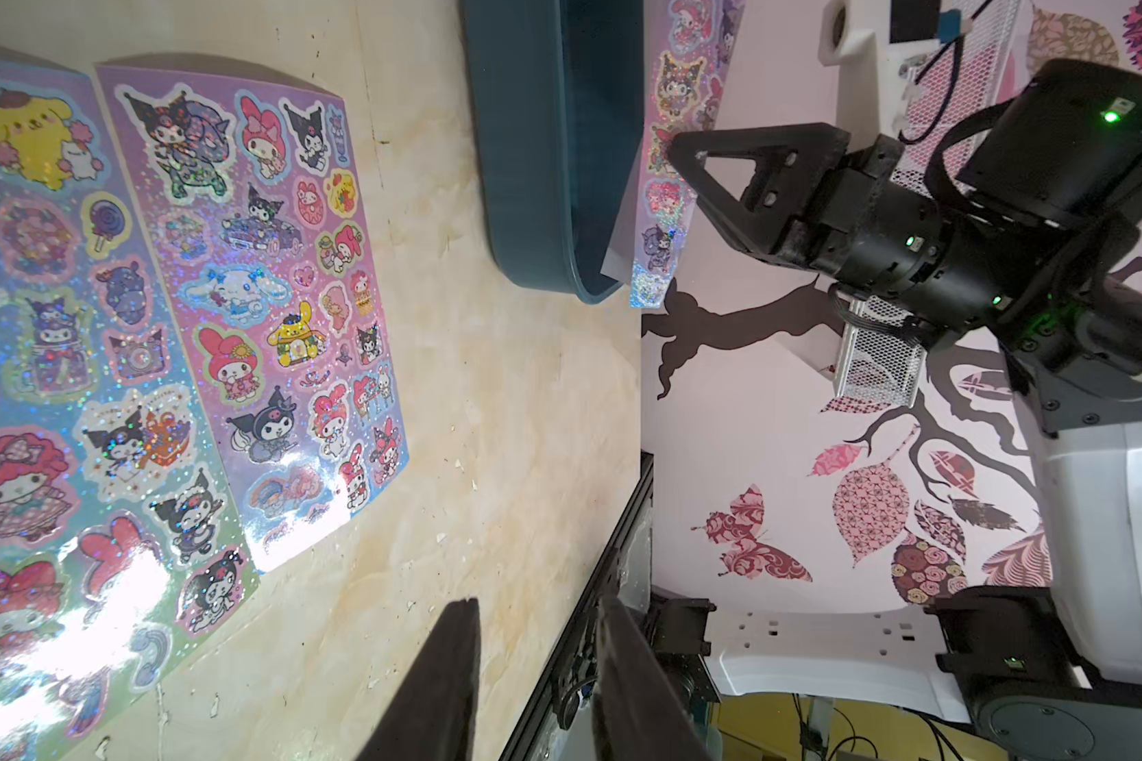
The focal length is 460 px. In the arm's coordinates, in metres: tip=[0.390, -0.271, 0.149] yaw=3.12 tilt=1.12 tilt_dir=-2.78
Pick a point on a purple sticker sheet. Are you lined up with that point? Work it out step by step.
Purple sticker sheet: pixel (238, 159)
Where the gripper would land if lowered vertically: (191, 505)
Error right in the image ≈ 0.020 m
Error up in the image ≈ 0.108 m
Image right, in the arm's axes = (cos(yaw), sin(yaw)) = (cos(3.12), sin(3.12)) = (-1.000, 0.022)
Image up, in the arm's axes = (-sin(yaw), cos(yaw)) = (-0.022, -1.000)
Move = error right × image right + error up × image up = 0.020 × (-1.000, 0.022) + 0.108 × (-0.022, -1.000) = (-0.022, -0.108) m
Target = tip + move = (0.390, -0.271) + (-0.022, -0.108) = (0.368, -0.379) m
Distance to move = √((-0.022)² + (-0.108)²) = 0.110 m
Lined up (within 0.02 m)? 0.110 ≥ 0.02, so no
